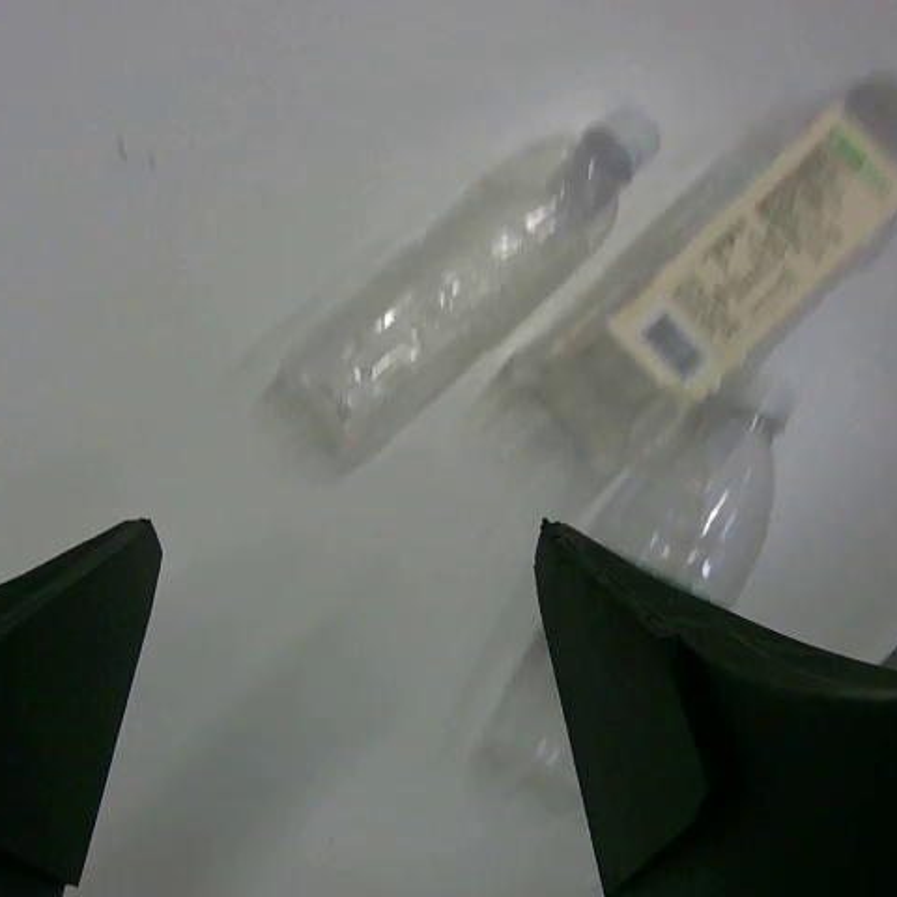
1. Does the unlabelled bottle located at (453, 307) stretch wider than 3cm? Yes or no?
yes
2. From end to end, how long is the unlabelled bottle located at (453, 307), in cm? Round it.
25cm
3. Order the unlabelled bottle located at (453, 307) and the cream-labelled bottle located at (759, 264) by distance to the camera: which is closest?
the cream-labelled bottle
